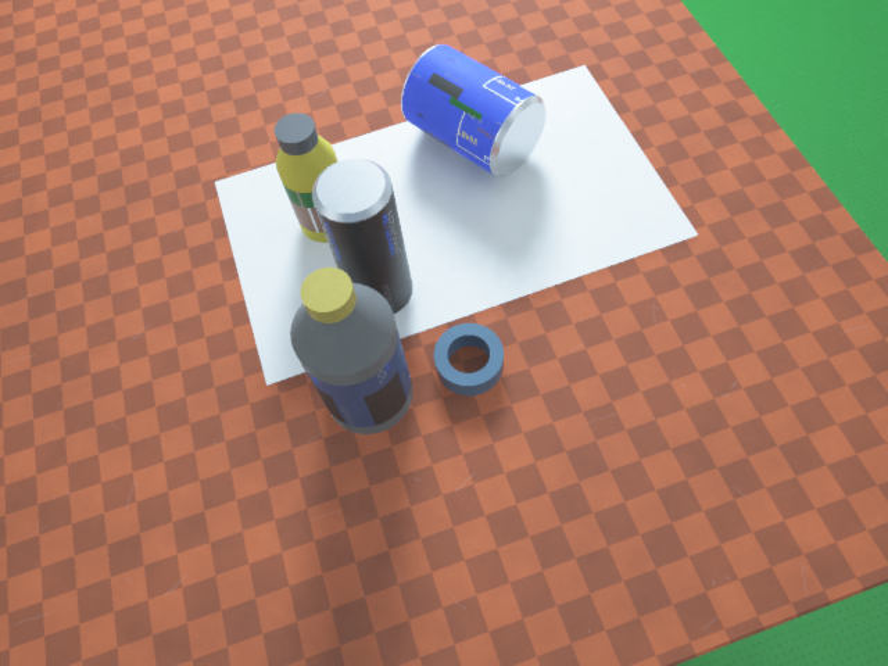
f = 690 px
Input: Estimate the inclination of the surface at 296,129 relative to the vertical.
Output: 90°.
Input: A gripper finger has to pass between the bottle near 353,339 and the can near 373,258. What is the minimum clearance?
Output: 3 cm.
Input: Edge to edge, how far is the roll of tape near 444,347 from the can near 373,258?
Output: 5 cm.
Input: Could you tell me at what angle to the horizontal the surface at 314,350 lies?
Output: 56°.
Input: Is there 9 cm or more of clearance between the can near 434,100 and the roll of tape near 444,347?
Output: Yes.
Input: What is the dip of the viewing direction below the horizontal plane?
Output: 62°.
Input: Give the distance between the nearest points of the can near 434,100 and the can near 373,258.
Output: 11 cm.
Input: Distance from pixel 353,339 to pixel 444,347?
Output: 12 cm.
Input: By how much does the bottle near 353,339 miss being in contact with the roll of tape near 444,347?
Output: 2 cm.
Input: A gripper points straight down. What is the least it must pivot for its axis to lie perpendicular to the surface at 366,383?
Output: 90°.
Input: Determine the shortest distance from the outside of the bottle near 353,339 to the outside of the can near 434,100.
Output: 18 cm.
